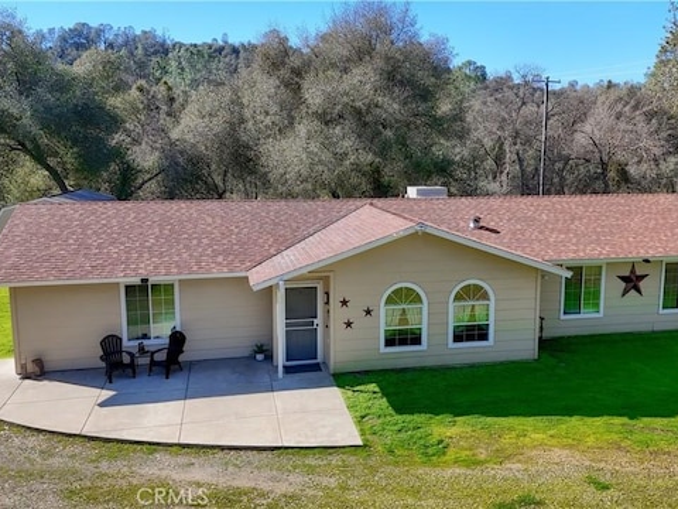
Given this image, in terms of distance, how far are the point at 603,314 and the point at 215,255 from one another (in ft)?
32.3

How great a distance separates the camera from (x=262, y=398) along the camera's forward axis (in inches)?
461

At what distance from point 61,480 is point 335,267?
6080 mm

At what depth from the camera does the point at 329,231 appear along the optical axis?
15076 millimetres

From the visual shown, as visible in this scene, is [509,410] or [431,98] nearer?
[509,410]

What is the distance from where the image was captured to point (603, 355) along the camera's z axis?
1386cm

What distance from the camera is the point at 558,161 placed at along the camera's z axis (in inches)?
1559

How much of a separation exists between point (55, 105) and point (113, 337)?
19.0 metres

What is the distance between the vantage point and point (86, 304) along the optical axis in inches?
524

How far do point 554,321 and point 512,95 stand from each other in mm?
28898

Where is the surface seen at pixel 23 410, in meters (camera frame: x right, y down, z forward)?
(-5.74, 2.85, 11.34)

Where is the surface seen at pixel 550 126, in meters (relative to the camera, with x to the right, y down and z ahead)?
(14.17, -8.58, 39.70)

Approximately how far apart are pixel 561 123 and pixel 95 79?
2858 centimetres

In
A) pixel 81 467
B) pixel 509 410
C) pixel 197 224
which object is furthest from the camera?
pixel 197 224

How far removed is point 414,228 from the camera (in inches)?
482

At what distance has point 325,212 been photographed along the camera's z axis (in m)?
16.8

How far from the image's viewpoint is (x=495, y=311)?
43.5 ft

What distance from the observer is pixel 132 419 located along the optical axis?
10841 millimetres

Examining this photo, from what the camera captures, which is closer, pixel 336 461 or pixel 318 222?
pixel 336 461

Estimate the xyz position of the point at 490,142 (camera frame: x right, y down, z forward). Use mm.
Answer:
(10159, -7507, 39768)

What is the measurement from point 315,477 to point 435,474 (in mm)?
1744

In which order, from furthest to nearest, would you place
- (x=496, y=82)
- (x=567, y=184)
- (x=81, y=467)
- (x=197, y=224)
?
(x=496, y=82)
(x=567, y=184)
(x=197, y=224)
(x=81, y=467)

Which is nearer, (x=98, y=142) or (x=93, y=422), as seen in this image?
(x=93, y=422)
